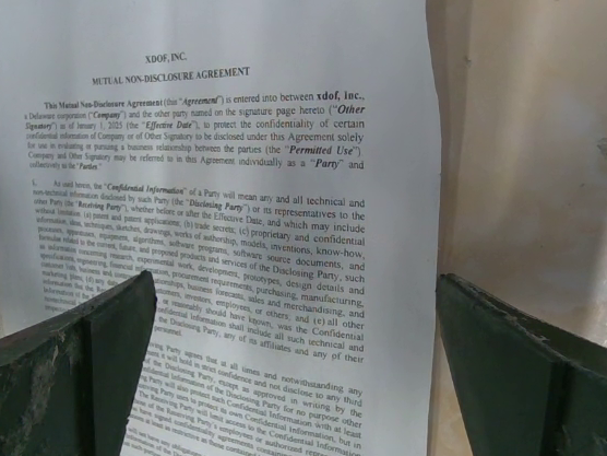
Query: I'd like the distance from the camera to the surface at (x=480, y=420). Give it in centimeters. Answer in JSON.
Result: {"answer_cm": 11.6}
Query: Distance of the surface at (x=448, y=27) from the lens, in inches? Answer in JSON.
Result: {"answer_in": 5.3}
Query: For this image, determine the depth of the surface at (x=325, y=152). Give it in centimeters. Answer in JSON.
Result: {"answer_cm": 15.9}
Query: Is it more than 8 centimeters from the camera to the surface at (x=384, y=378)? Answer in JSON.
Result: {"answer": true}
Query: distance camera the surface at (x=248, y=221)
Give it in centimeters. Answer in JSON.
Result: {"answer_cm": 17.6}
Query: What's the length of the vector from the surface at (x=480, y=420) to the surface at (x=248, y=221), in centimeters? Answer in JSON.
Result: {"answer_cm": 10.1}
